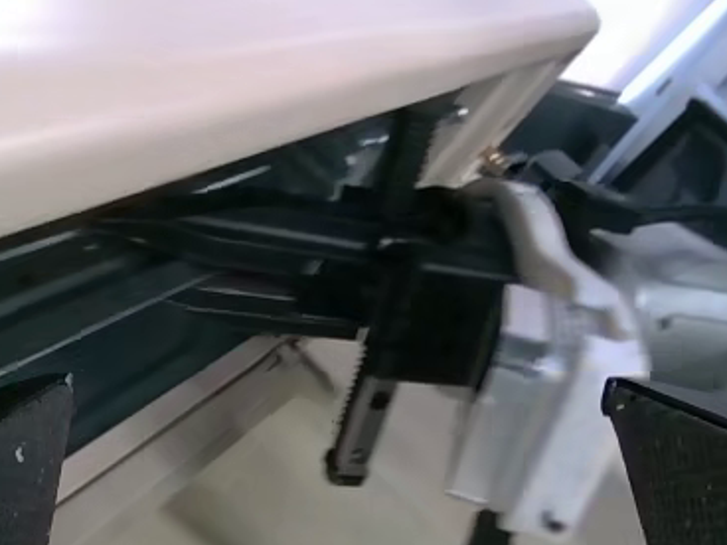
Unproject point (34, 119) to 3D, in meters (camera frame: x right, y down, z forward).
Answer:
(-0.035, -0.017, 0.081)

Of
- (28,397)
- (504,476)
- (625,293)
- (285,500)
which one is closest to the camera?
(28,397)

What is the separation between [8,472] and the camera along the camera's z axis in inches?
2.99

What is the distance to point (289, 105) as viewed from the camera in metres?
0.12

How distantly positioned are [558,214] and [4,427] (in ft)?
0.62

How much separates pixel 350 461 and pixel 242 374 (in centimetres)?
11.4

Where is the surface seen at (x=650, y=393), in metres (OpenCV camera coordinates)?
(0.035, 0.015, 0.099)

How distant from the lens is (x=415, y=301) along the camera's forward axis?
0.594 feet

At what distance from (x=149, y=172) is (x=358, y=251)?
9.4 cm

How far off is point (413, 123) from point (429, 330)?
0.05 metres

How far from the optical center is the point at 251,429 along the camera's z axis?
31.4 cm

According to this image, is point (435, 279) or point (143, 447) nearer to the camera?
point (435, 279)

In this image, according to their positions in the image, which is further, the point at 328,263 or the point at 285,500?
the point at 285,500

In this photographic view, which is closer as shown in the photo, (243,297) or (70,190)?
(70,190)

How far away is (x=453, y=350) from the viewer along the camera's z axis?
0.612ft

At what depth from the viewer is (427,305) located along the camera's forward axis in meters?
0.18

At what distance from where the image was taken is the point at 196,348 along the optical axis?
0.27m

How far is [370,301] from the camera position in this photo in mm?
201

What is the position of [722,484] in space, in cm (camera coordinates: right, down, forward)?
(3.6, 2.2, 8.1)

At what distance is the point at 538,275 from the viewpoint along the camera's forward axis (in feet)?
0.61

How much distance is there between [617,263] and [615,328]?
70mm

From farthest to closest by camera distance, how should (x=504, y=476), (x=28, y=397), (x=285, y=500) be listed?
(x=285, y=500), (x=504, y=476), (x=28, y=397)

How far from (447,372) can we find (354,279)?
3.2 cm
